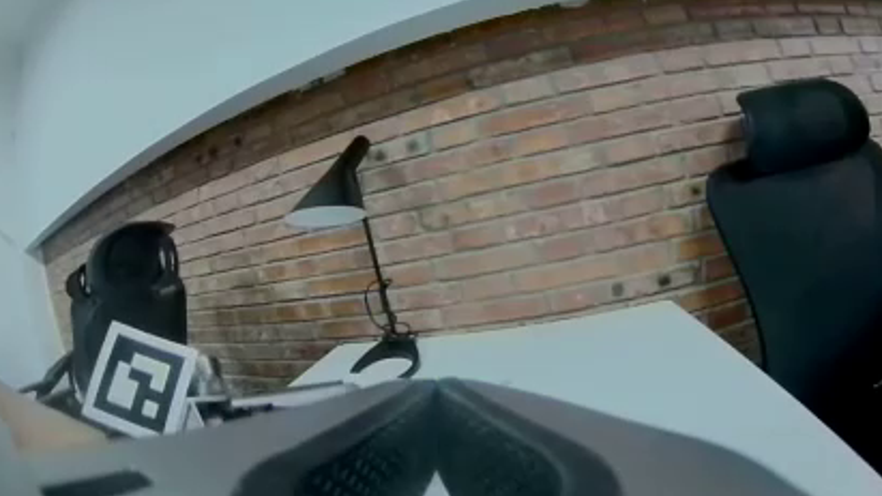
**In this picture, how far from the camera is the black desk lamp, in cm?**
Approx. 53.9 cm.

